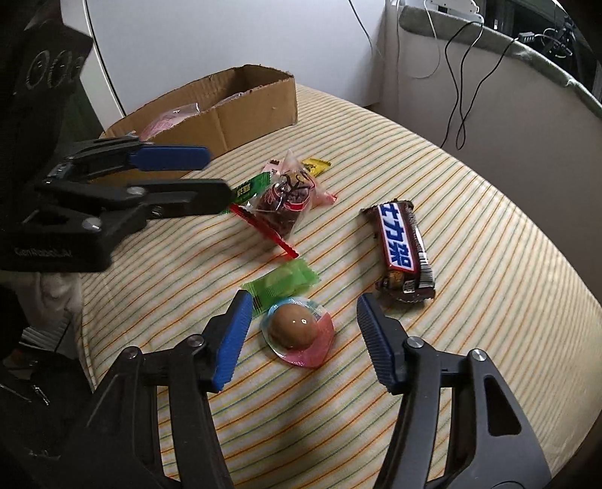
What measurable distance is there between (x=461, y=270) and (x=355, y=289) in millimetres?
84

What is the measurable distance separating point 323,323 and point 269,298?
0.036 meters

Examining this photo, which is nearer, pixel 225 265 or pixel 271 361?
pixel 271 361

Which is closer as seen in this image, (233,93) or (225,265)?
(225,265)

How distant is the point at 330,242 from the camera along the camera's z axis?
0.543 ft

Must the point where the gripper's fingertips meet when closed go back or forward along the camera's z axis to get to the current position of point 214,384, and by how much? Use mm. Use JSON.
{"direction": "back", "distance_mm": 73}

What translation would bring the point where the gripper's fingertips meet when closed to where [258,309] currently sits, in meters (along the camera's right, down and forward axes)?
(-0.028, 0.007, 0.009)

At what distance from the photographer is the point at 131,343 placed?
124 millimetres

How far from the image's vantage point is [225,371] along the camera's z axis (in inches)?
2.62

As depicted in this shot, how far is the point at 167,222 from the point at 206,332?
0.149 meters

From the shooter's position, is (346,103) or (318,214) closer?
(318,214)

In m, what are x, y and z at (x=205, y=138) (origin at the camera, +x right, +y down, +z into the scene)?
(-0.099, -0.103, 0.209)

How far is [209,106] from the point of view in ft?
1.043

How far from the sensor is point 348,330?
0.424 feet

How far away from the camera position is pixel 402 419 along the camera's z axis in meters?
0.045

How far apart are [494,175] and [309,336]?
21.87 inches

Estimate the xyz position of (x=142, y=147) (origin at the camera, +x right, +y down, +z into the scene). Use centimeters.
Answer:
(-10.8, -6.1, 12.0)

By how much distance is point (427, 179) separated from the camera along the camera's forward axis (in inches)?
7.62

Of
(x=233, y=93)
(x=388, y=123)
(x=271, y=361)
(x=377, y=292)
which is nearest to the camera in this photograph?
(x=271, y=361)

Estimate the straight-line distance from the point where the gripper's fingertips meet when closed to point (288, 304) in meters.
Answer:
0.010

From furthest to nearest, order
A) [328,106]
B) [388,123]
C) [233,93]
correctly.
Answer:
[233,93]
[328,106]
[388,123]

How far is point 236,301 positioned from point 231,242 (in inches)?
3.17

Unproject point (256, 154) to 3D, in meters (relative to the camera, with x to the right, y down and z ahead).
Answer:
(-0.048, -0.089, 0.234)

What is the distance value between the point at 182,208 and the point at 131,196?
0.025m

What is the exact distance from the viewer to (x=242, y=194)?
0.186 m

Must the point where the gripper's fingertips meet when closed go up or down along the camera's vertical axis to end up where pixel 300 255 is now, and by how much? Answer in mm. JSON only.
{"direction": "up", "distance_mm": 25}

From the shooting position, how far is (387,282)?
0.132m
